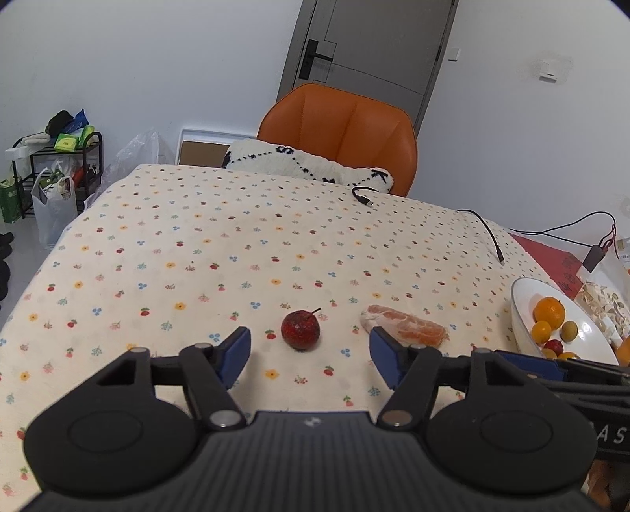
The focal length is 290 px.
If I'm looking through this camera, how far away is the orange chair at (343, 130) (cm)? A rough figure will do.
84 cm.
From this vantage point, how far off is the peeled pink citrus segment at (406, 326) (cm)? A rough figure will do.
Roughly 20 cm from the viewpoint.
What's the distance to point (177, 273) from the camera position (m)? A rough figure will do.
That's 0.21 m.
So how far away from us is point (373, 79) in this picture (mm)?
Roughly 1388 mm.
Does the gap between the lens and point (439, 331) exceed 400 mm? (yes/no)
no
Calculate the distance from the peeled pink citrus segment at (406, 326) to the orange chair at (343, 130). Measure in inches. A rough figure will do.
About 31 in, straight-line.
